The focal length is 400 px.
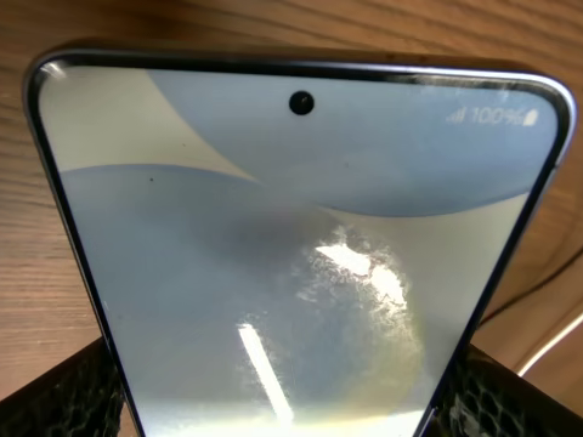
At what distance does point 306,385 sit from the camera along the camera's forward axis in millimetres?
86

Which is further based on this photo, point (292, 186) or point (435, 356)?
point (435, 356)

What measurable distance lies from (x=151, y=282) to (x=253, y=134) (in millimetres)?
34

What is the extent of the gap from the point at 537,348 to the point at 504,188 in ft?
1.898

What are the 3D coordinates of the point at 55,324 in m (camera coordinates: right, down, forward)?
(-0.112, 0.050, 0.185)

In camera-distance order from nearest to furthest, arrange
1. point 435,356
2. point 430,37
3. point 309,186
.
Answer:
point 309,186 → point 435,356 → point 430,37

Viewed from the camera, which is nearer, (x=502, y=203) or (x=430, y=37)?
(x=502, y=203)

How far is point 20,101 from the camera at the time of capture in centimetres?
12.5

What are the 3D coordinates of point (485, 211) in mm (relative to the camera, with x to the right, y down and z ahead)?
(31, -1, 62)

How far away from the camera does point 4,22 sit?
0.111m

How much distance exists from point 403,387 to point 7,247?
153 mm

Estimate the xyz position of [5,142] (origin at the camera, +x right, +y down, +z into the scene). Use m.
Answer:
(-0.095, -0.025, 0.130)

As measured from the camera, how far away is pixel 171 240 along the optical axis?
6.5 cm

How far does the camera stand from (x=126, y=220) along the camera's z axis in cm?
6.3

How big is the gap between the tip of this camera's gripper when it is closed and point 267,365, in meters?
0.013

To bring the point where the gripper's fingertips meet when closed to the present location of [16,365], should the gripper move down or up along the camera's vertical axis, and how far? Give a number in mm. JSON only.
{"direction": "down", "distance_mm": 38}

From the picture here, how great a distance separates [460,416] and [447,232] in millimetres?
47

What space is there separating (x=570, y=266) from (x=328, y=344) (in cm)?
41.9

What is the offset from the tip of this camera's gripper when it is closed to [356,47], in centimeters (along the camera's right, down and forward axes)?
(2.7, -10.3, 6.3)

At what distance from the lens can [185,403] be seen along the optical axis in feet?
0.296

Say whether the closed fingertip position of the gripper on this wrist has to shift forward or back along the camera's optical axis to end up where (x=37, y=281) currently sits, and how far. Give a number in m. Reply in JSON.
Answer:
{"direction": "forward", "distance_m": 0.072}

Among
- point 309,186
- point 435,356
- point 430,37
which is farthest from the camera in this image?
point 430,37

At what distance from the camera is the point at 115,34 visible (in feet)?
0.406

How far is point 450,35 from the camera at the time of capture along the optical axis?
6.78 inches

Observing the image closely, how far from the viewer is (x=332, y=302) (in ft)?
0.240

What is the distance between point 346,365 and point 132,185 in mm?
56
